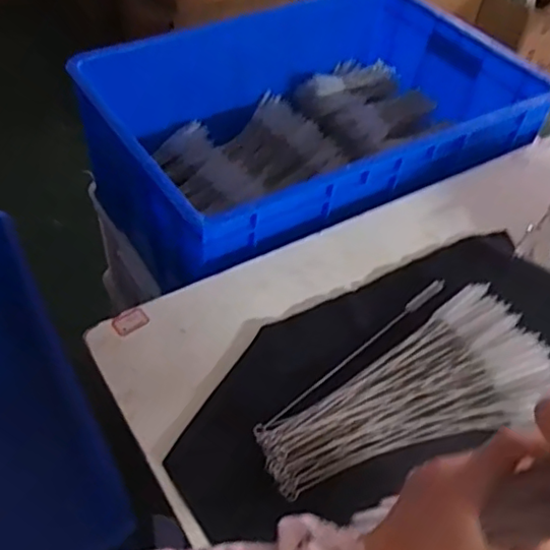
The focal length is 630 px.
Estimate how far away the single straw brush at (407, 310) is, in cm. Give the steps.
Edges: (254, 436), (442, 280)
Actual size across the line of sight ≈ 24.9 cm
Apparent size = √((442 - 254)² + (436 - 280)²) = 244 px
Depth = focal length · actual size / apparent size = 630 · 24.9 / 244 = 64.3 cm
